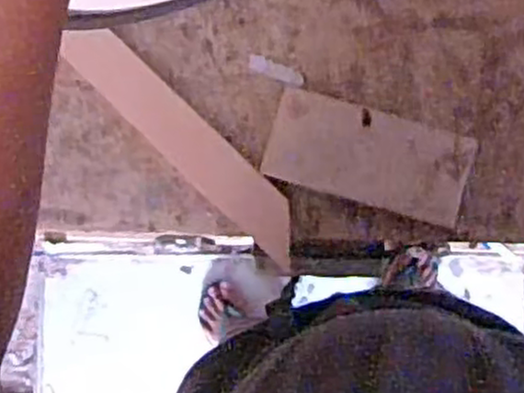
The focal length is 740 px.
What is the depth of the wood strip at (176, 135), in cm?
71.4
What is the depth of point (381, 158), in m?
0.705
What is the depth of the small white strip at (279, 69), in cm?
71.2
